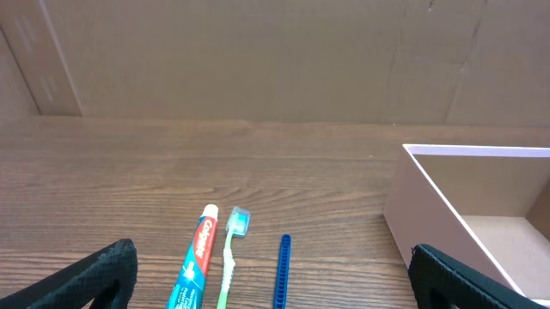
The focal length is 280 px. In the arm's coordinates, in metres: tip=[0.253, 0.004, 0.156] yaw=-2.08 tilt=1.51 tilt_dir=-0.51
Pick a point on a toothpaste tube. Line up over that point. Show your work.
Toothpaste tube: at (195, 279)
Where the gripper would land: below the image
Offset right in the image ≈ -0.069 m
Offset up in the image ≈ 0.101 m
Image right, in the arm's axes = (cos(yaw), sin(yaw)) = (cos(-2.08), sin(-2.08)) = (-0.487, -0.873)
Image up, in the arm's axes = (-sin(yaw), cos(yaw)) = (0.873, -0.487)
Move = offset right × image right + offset up × image up = -0.069 × (-0.487, -0.873) + 0.101 × (0.873, -0.487) = (0.122, 0.011) m
Goal = tip + move = (0.253, 0.004) + (0.122, 0.011) = (0.375, 0.015) m
Distance to move = √(0.122² + 0.011²) = 0.122 m
Lined up before moving (within 0.02 m)? 0.122 ≥ 0.02, so no
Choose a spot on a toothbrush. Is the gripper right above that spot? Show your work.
Toothbrush: at (239, 218)
Where the gripper would land: below the image
Offset right in the image ≈ -0.039 m
Offset up in the image ≈ 0.187 m
Image right, in the arm's axes = (cos(yaw), sin(yaw)) = (cos(-2.08), sin(-2.08)) = (-0.487, -0.873)
Image up, in the arm's axes = (-sin(yaw), cos(yaw)) = (0.873, -0.487)
Move = offset right × image right + offset up × image up = -0.039 × (-0.487, -0.873) + 0.187 × (0.873, -0.487) = (0.182, -0.057) m
Goal = tip + move = (0.253, 0.004) + (0.182, -0.057) = (0.435, -0.053) m
Distance to move = √(0.182² + (-0.057)²) = 0.191 m
Lined up (within 0.02 m)? 0.191 ≥ 0.02, so no
